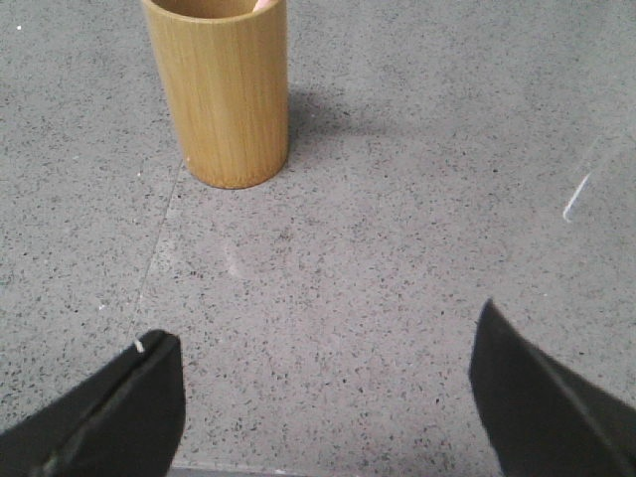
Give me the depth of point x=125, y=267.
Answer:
Roughly 0.315 m from the viewpoint.
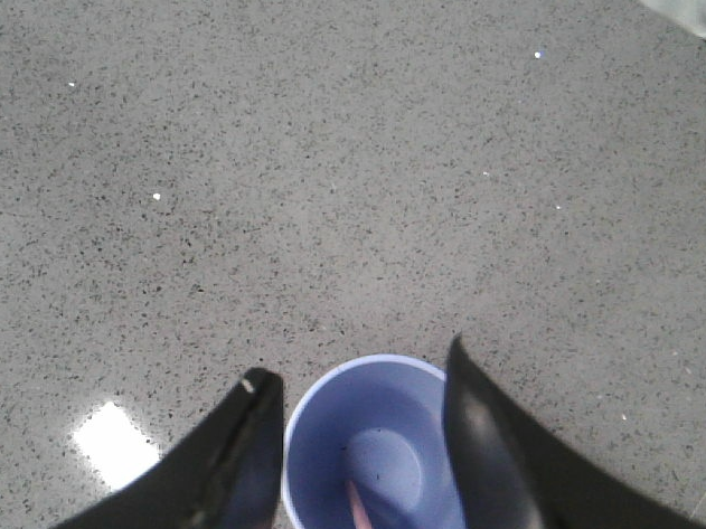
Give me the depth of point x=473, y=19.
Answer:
Roughly 0.434 m from the viewpoint.
